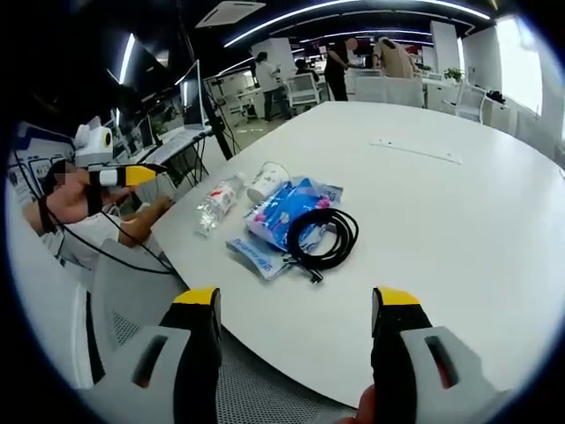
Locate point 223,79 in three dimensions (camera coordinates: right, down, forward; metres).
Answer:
(-1.827, -3.441, 3.982)

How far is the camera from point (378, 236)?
0.911ft

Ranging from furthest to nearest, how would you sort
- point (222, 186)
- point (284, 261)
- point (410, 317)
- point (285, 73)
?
point (285, 73)
point (222, 186)
point (284, 261)
point (410, 317)

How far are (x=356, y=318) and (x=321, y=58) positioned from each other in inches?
155.96

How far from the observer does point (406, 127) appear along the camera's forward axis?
567mm

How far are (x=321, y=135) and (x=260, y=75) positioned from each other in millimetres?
3631

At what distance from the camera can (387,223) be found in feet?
0.96

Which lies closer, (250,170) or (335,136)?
(250,170)

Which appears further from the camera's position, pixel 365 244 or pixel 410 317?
pixel 365 244

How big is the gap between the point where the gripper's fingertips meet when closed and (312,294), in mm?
126

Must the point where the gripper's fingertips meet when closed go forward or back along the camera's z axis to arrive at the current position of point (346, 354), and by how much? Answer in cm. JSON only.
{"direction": "forward", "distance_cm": 3.4}

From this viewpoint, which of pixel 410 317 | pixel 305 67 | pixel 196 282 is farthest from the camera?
pixel 305 67

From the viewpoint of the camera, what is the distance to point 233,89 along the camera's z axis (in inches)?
162.49

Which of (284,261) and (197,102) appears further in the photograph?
(197,102)

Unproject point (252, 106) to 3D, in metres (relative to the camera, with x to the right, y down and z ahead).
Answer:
(-0.924, -2.428, 4.003)

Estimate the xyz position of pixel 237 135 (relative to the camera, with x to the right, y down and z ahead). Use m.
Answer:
(-1.145, -1.507, 3.650)

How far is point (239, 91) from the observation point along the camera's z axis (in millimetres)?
4154

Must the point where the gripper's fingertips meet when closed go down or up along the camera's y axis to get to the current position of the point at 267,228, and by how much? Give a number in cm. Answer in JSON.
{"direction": "up", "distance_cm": 2.3}

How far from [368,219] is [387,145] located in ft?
1.03

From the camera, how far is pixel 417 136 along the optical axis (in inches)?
19.74

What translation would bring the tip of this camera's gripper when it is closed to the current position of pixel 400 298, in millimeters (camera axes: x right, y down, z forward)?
(48, -5, -47)

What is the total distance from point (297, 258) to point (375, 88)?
118.4cm

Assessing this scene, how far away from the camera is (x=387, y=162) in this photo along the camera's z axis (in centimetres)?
42.1

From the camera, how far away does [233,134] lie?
3.67m

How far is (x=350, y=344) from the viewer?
0.17m

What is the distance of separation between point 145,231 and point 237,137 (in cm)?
337.0

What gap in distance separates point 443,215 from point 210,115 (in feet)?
2.55
